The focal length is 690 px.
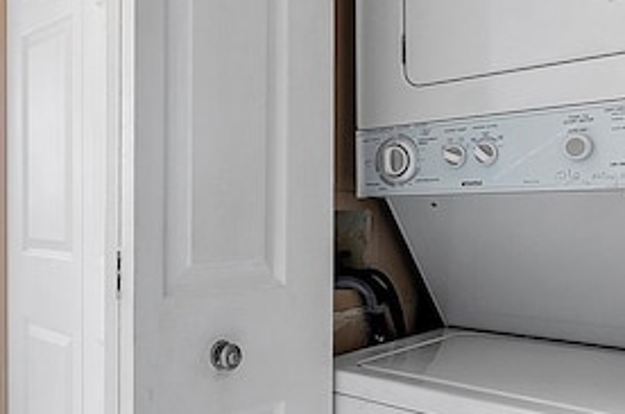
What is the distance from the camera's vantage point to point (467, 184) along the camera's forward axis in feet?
4.33

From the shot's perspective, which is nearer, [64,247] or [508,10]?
[508,10]

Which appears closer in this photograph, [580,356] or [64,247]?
[580,356]

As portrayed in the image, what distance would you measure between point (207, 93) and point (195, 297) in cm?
34

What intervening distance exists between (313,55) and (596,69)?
50 cm

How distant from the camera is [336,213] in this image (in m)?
1.58

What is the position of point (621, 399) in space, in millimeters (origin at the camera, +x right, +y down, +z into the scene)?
(488, 306, 1124)

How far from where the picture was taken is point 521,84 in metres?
1.23

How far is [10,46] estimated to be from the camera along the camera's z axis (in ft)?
7.14

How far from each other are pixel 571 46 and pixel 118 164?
0.77 meters

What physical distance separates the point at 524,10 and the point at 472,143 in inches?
9.8

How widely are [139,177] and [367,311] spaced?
71 cm

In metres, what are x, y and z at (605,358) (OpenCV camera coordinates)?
(0.58, 0.30, 1.41)

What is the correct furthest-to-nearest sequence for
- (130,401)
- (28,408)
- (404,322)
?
(28,408), (404,322), (130,401)

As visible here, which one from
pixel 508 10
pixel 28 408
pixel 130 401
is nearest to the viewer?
pixel 130 401

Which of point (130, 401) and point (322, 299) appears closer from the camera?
point (130, 401)

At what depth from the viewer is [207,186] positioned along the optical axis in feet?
3.77

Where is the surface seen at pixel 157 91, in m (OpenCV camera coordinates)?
(-0.25, -0.18, 1.07)

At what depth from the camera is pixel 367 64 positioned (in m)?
1.47

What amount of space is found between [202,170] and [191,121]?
8 centimetres

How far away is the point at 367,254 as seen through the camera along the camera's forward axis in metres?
1.61

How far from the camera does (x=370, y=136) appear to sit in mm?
1481

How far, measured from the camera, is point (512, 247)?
1.49 metres
